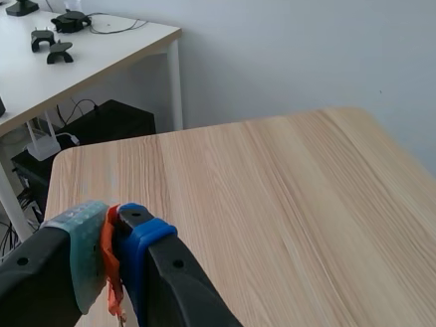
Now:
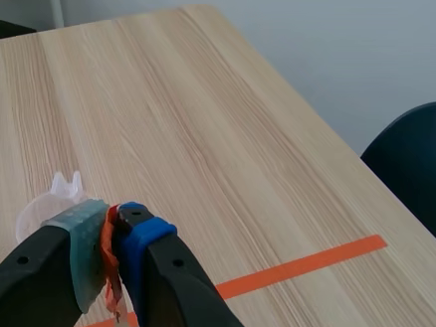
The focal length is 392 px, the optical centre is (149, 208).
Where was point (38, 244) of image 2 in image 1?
on the gripper
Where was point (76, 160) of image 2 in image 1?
hidden
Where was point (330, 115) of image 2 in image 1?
out of view
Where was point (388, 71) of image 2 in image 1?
out of view
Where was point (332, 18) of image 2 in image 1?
out of view
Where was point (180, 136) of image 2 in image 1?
[326, 294]
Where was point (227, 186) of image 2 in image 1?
out of view
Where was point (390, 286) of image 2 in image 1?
out of view
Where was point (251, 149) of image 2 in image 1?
out of view
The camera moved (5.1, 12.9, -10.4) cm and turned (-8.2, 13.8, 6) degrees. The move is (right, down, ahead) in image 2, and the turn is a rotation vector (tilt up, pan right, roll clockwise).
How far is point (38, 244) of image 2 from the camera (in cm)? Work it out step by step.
Match in image 1: it moves with the camera, so can't triangulate
Depth by eye ≈ 9.7 cm
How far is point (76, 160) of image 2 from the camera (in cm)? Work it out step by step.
Match in image 1: hidden, so can't triangulate
Depth by eye ≈ 58.4 cm
